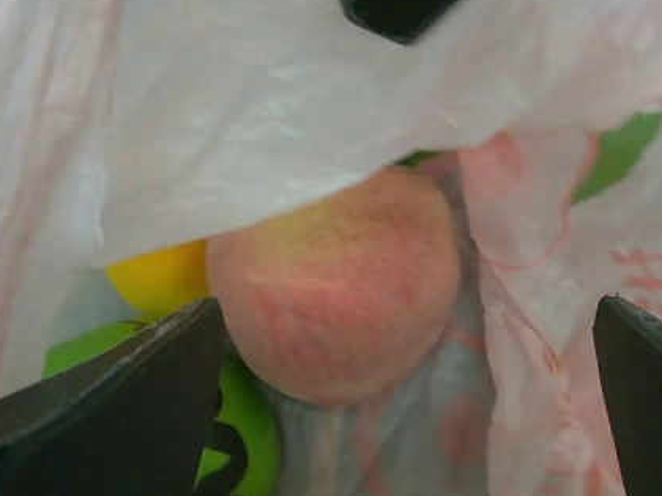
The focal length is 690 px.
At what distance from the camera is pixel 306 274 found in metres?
0.184

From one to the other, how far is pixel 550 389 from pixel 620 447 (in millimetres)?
53

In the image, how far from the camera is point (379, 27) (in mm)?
97

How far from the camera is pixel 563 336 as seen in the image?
187mm

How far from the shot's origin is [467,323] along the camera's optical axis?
21.3cm

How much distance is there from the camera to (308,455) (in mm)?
233

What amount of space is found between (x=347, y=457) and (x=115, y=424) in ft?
0.453

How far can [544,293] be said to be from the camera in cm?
19.2

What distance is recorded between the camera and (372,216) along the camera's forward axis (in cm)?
18.8

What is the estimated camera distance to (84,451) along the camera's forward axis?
9.2cm

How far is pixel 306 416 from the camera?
9.25 inches

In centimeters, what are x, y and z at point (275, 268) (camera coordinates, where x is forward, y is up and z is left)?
(18.4, -0.5, 1.4)

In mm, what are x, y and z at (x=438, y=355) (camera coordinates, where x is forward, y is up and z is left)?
(217, -34, -35)

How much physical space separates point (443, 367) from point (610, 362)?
0.284 feet

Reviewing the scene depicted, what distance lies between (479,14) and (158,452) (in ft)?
0.310

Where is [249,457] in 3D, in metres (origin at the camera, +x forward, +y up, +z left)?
(0.212, -0.063, 0.024)
